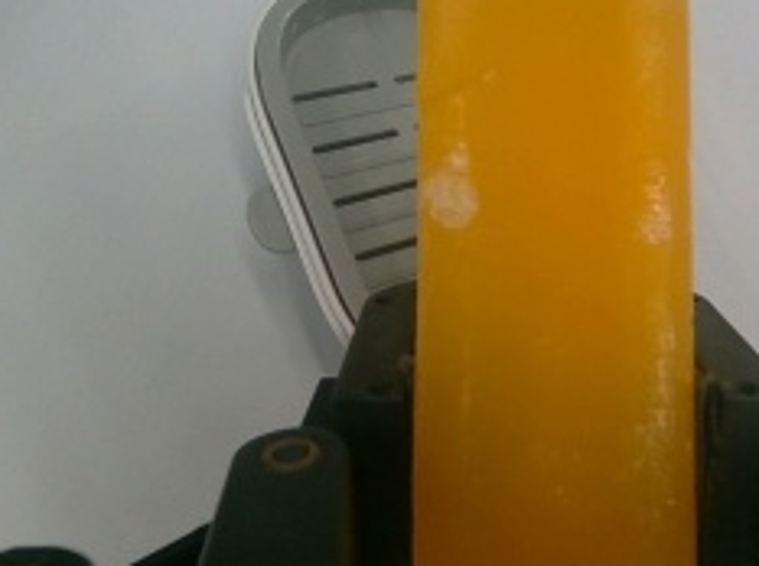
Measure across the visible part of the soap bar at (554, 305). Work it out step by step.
Physical span ≈ 2.9 cm
Edge pixels: (418, 305), (688, 305)
Apparent span = 688 - 418 = 270 px
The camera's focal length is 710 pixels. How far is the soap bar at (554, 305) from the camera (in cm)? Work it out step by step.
Depth = focal length * physical span / apparent span = 710 * 2.9 / 270 = 7.6 cm
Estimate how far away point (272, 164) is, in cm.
18.1
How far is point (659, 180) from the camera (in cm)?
7.5
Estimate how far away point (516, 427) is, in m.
0.07
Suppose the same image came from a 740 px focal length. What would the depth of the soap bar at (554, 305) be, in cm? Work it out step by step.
Depth = focal length * physical span / apparent span = 740 * 2.9 / 270 = 7.9 cm
